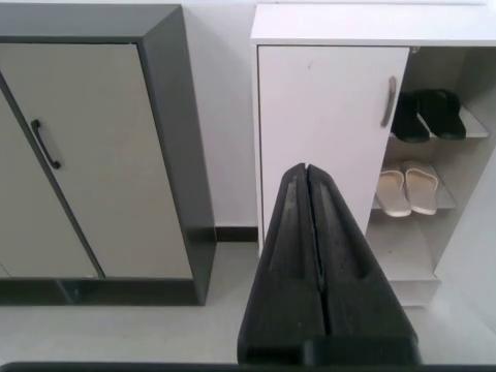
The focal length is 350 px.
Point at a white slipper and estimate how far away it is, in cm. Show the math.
Location: (421, 175)
Opposite edges: (406, 188), (436, 188)
Span in pixels = 436 − 406 = 30 px
Physical span ≈ 7.7 cm
Depth = focal length × physical span ÷ span in pixels = 350 × 7.7 ÷ 30 = 89.8 cm
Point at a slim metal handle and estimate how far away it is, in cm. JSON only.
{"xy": [394, 79], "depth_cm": 56.9}
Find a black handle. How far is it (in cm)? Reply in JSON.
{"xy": [56, 164], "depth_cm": 68.4}
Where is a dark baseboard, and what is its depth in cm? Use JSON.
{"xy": [228, 233], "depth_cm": 119.5}
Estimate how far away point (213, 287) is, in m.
1.073
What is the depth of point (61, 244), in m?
0.850
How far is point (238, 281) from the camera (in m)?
1.088
